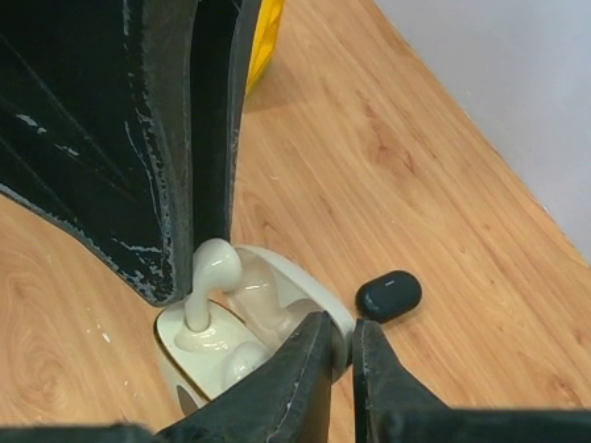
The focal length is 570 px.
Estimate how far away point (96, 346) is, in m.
0.405
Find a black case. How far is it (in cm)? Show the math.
Position in the image: (388, 294)
Edge pixels: (380, 276), (398, 317)
Apparent span = √((398 − 380)² + (317 − 276)²) = 45 px
Real span ≈ 3.9 cm
Depth = focal length × real span / apparent span = 570 × 3.9 / 45 = 49.4 cm
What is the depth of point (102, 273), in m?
0.436
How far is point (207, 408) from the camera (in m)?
0.087
